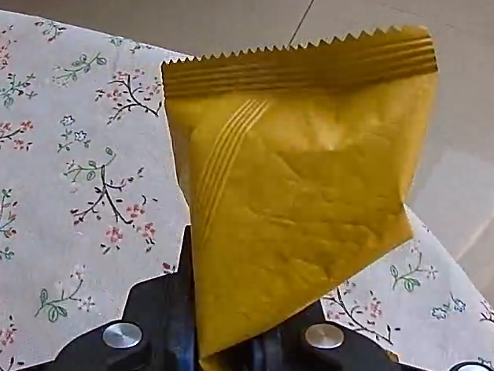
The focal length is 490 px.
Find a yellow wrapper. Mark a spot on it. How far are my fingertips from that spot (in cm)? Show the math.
Where the fingertips would meet: at (231, 257), depth ≈ 12.9 cm
Yellow wrapper: at (298, 150), depth ≈ 8.3 cm
Ahead = object depth - fingertip depth = 8.3 - 12.9 = -4.6 cm
Right of the fingertips ≈ 1.1 cm
Down from the fingertips ≈ -3.2 cm
Total distance = sqrt(ahead^2 + right^2 + down^2) = sqrt((-4.6)^2 + 1.1^2 + (-3.2)^2) = 5.7 cm
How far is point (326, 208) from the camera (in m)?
0.081
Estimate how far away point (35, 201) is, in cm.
29.2
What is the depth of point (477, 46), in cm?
81.3
